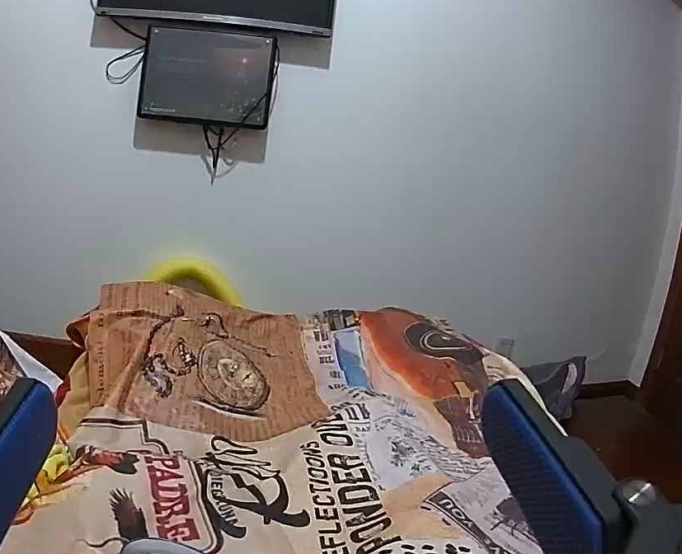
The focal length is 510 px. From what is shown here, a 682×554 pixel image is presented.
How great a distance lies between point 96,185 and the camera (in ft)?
4.790

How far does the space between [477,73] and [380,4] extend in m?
0.417

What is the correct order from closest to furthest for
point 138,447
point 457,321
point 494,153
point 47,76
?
point 138,447, point 47,76, point 494,153, point 457,321

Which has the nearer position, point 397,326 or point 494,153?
point 397,326

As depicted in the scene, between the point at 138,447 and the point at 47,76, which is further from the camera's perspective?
the point at 47,76

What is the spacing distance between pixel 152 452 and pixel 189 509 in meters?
0.202

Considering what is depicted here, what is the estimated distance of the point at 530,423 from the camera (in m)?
0.099

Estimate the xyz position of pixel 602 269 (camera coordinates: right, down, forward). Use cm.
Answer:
(114.7, -1.6, 200.6)

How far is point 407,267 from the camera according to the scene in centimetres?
178.1

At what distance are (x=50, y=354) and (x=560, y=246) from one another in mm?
1811

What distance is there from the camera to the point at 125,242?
1533mm

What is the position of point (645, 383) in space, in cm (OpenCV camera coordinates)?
(149.3, 53.4, 211.0)

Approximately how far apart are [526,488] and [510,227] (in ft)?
6.084

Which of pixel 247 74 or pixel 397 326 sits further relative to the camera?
pixel 247 74

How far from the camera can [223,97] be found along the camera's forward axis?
140.7 centimetres

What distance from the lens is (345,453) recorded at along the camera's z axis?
1.915 ft

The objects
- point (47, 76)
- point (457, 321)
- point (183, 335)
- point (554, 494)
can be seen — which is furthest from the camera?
point (457, 321)

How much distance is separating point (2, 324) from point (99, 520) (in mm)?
1485

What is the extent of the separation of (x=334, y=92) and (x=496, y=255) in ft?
2.781

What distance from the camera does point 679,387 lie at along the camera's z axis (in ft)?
6.149

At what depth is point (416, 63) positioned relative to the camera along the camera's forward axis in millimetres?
1588

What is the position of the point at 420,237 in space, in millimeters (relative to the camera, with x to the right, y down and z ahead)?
(278, -137, 1759)

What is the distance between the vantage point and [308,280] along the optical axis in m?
1.709
